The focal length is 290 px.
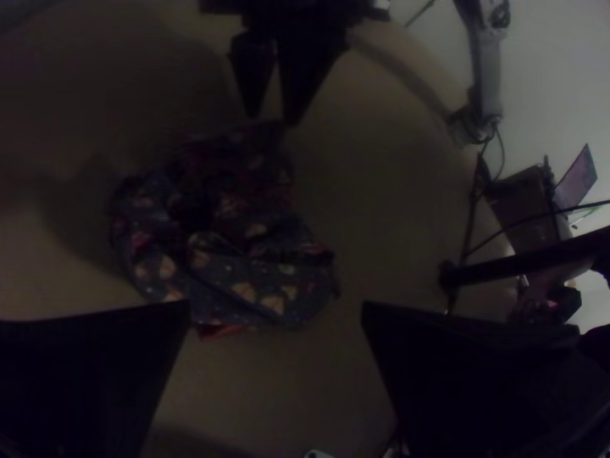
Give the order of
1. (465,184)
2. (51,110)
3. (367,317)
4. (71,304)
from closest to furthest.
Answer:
(367,317) < (71,304) < (51,110) < (465,184)

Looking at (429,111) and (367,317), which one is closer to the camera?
(367,317)

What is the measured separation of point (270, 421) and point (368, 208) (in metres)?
0.26

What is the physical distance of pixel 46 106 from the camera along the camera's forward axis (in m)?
0.20

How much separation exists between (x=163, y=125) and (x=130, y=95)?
5.9cm

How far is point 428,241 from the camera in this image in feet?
1.31

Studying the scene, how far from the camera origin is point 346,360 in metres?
0.29

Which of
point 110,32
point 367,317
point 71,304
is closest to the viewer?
point 367,317

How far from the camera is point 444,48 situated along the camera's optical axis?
3.201 feet

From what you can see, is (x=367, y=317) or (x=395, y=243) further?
(x=395, y=243)

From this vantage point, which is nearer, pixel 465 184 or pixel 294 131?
pixel 294 131

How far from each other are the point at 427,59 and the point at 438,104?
0.19 m

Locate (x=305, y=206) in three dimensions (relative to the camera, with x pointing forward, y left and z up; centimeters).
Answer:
(31.3, -0.1, 2.4)

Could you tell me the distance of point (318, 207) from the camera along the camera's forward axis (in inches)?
12.62

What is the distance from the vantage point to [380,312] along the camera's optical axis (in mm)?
92

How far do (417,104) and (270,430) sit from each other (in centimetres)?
57.1

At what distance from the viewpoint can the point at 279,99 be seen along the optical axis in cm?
34.2

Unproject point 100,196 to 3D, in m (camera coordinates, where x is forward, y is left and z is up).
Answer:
(0.214, 0.182, 0.031)

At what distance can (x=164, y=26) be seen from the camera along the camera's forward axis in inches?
11.56

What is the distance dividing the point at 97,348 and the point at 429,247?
1.359 ft

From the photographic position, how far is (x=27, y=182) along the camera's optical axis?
6.99 inches

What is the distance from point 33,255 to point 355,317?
0.33 meters

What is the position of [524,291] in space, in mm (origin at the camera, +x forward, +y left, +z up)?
(558, -544, -146)
